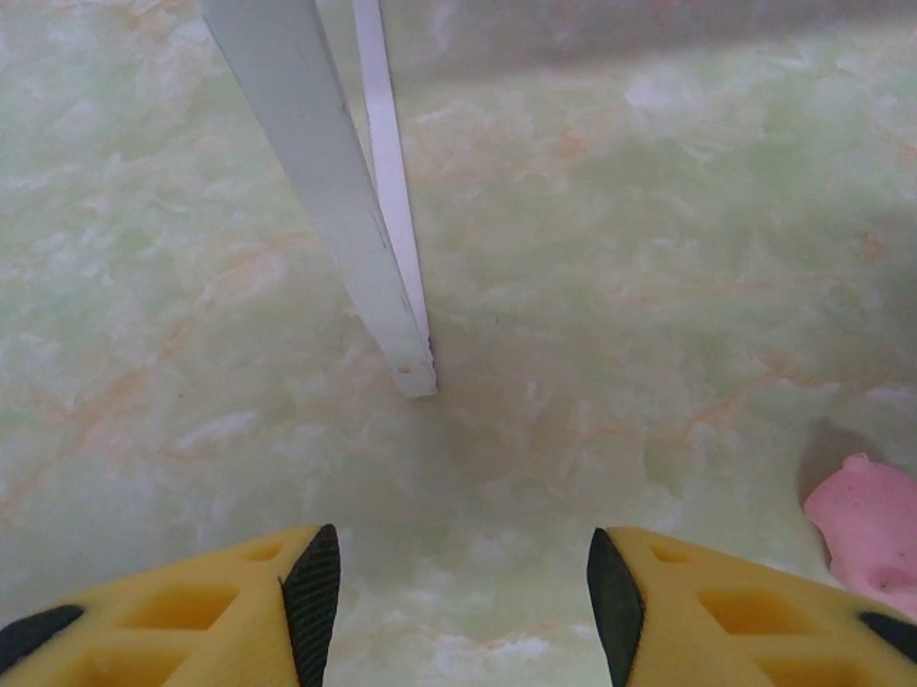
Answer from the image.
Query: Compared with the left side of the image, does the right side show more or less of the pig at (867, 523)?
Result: More.
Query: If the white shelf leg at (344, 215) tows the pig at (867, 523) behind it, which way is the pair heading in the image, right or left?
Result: Left.
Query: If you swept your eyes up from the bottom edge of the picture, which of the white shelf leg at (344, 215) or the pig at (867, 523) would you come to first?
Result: The pig.
